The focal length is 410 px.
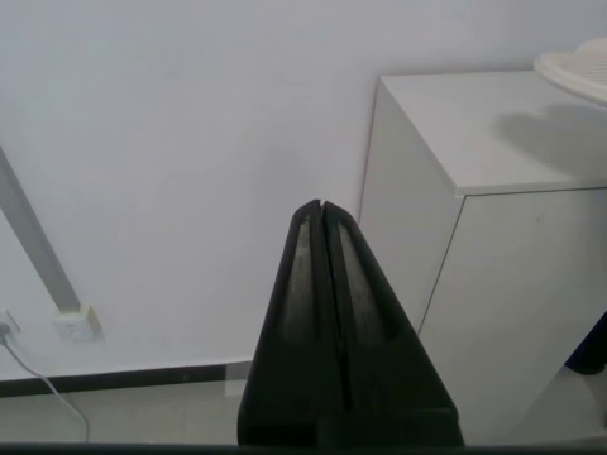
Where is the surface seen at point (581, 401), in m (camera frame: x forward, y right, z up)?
(0.792, 0.517, -0.325)

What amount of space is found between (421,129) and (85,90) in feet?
1.260

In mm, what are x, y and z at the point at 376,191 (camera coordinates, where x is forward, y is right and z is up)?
(561, 95, 48)

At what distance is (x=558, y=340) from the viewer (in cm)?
51.9

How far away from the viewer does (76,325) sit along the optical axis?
71.1 cm

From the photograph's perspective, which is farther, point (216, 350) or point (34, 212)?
point (216, 350)

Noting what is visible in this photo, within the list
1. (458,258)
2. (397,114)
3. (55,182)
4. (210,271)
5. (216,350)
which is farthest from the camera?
(216,350)

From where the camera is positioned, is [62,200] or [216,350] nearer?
[62,200]

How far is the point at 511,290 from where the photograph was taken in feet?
1.395

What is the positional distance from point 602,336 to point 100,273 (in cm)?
80.4

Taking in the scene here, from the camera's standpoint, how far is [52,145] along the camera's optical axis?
1.710ft

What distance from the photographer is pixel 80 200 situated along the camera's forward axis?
0.576 metres

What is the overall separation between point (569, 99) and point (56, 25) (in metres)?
0.563

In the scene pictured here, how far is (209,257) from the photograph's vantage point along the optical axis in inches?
26.66

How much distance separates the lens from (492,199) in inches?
13.21

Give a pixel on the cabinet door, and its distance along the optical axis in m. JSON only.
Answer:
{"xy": [543, 316], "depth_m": 0.472}

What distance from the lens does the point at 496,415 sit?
667mm

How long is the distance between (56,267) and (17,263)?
0.058 m
